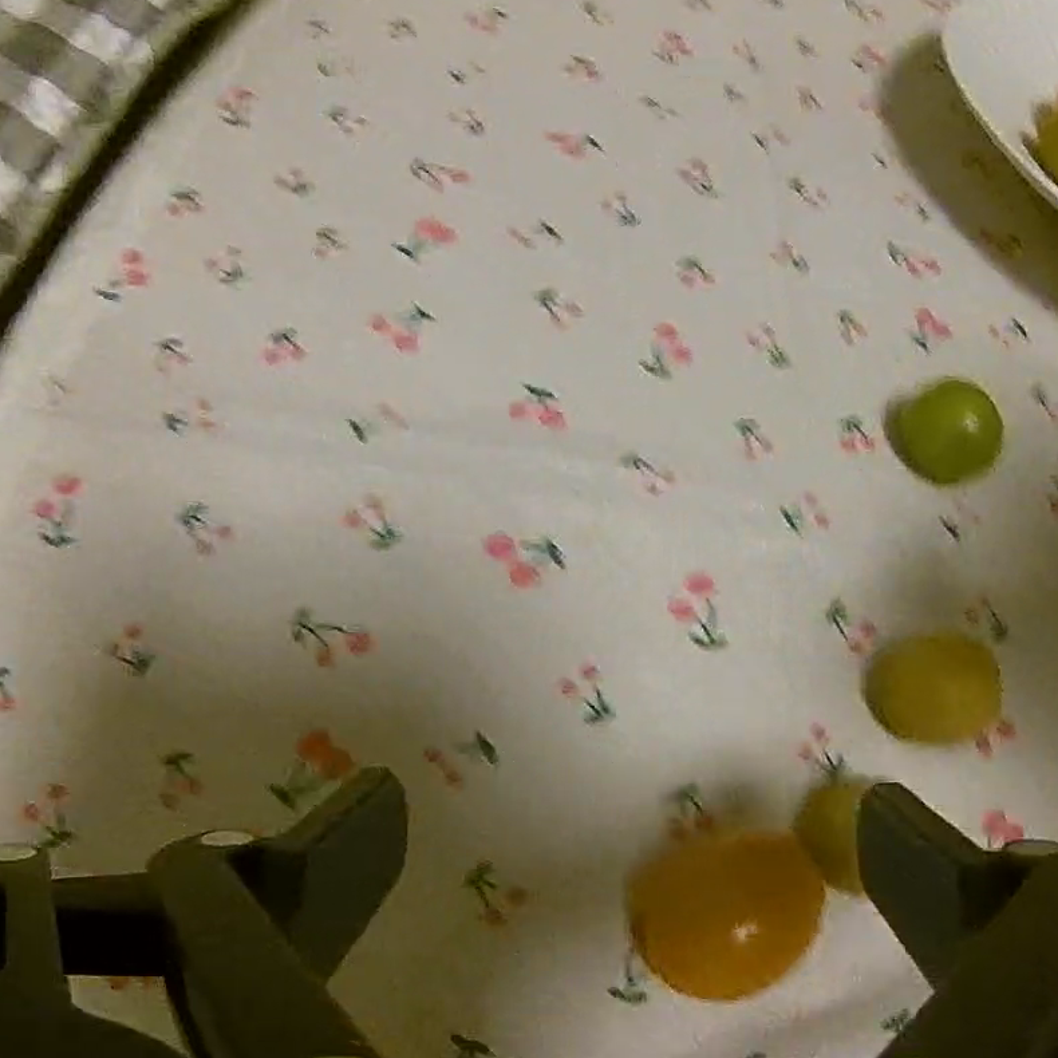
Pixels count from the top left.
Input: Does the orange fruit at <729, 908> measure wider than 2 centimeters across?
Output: yes
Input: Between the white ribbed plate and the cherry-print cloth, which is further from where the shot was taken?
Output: the white ribbed plate
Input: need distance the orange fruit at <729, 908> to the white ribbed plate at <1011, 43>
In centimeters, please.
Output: 34 centimeters
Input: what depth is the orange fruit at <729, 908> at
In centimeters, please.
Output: 17 centimeters
